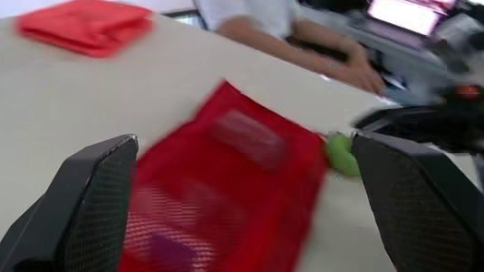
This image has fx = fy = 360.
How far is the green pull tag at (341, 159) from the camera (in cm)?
42.1
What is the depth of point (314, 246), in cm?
31.7
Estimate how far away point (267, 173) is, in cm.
37.1
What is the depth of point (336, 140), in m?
0.42
